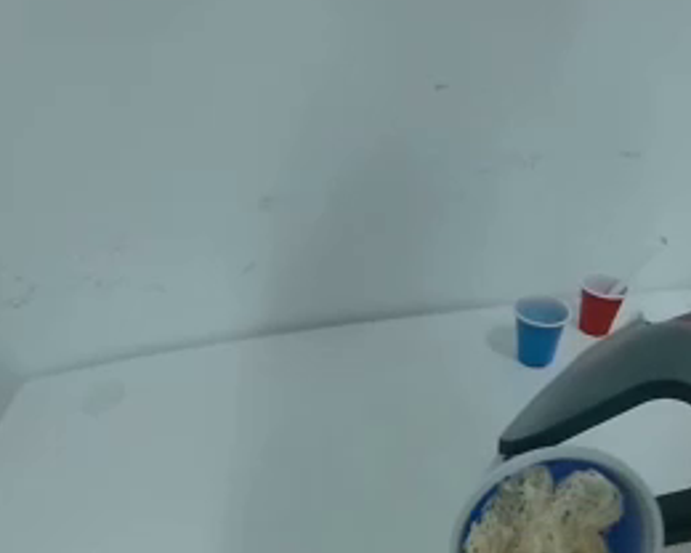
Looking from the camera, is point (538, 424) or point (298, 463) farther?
point (298, 463)

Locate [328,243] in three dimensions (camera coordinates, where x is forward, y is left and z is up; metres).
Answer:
(0.577, 0.023, 0.044)

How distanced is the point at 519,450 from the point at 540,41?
0.52 metres

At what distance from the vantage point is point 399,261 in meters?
0.59

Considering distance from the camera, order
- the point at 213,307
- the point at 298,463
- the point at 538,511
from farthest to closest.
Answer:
1. the point at 213,307
2. the point at 298,463
3. the point at 538,511

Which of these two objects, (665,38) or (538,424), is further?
(665,38)

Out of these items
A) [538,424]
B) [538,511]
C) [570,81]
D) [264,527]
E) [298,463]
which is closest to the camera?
[538,511]

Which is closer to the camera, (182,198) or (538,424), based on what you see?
(538,424)

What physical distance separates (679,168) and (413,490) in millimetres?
632

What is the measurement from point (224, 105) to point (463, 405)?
17.57 inches

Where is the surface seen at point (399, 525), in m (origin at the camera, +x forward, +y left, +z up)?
(0.319, -0.033, -0.218)

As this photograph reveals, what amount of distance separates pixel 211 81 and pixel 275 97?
7.6cm

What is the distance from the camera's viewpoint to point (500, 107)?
49.4 cm

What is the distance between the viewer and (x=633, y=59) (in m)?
0.45

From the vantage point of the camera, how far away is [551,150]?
0.51 metres

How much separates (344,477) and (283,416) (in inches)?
4.71

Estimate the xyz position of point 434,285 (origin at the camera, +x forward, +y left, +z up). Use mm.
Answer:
(605, -129, -12)

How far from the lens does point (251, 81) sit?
19.35 inches

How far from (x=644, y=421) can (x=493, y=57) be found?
0.49 m

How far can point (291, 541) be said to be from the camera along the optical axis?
332mm

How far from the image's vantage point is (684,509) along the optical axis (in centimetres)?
10.1

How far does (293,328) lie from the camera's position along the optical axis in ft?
2.07

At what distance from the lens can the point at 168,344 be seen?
2.106 feet
